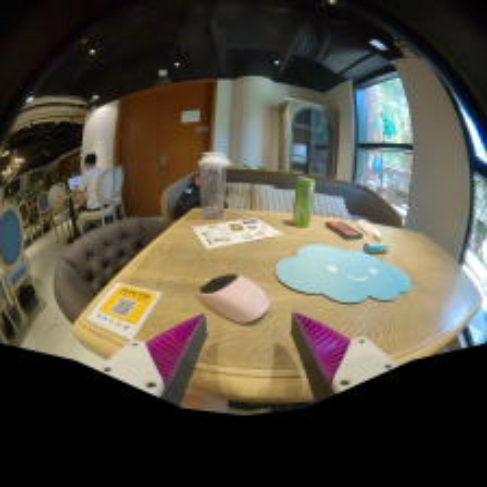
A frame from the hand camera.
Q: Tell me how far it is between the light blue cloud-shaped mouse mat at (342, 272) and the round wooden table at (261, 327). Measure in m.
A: 0.212 m.
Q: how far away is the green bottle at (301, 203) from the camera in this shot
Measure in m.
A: 0.552 m.
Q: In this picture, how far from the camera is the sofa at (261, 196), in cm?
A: 138.9 cm.
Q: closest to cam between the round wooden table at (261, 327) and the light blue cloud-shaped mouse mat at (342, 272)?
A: The round wooden table.
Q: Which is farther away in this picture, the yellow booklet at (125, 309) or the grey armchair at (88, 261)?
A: The grey armchair.
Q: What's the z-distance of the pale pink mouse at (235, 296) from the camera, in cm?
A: 24.0 cm.
